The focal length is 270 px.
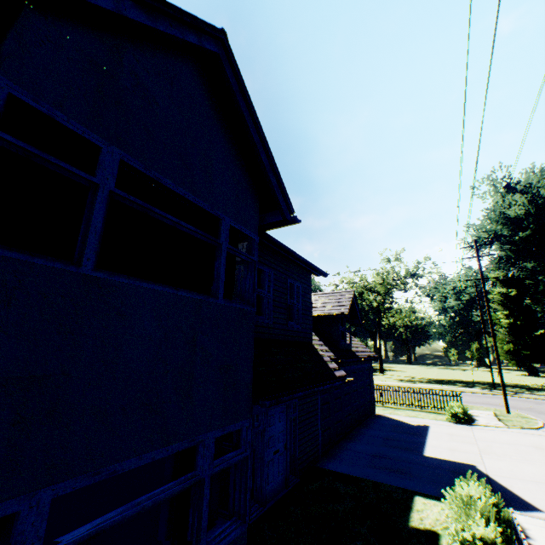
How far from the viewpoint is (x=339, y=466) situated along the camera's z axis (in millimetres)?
9211

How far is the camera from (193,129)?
178 inches

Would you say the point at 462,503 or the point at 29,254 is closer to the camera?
the point at 29,254

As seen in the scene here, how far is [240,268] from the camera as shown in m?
7.05

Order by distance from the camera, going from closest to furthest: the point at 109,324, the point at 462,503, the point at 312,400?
the point at 109,324 → the point at 462,503 → the point at 312,400

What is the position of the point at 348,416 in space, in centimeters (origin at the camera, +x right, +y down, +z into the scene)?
(364, 689, 1300)

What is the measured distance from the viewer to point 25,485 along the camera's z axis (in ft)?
7.40

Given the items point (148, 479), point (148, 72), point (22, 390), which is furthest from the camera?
point (148, 479)

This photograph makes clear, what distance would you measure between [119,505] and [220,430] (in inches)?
200

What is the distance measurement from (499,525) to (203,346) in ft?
22.9

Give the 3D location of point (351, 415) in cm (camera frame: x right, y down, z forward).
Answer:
(386, 699, 1336)

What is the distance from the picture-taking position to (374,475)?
8.57 meters

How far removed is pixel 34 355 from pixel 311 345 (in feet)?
28.3

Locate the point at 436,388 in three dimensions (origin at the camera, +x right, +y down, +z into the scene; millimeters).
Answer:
(17295, 12264, 28750)

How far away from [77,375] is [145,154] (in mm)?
2777

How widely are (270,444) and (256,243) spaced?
17.8ft

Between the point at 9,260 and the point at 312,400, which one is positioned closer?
the point at 9,260

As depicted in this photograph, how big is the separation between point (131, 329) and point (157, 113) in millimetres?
3034

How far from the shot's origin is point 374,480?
8234 mm

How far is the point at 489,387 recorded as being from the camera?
32.1 meters

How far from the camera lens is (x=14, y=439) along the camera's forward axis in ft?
7.31

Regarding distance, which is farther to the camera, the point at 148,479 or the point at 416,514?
the point at 148,479

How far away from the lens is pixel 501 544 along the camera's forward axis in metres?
4.93
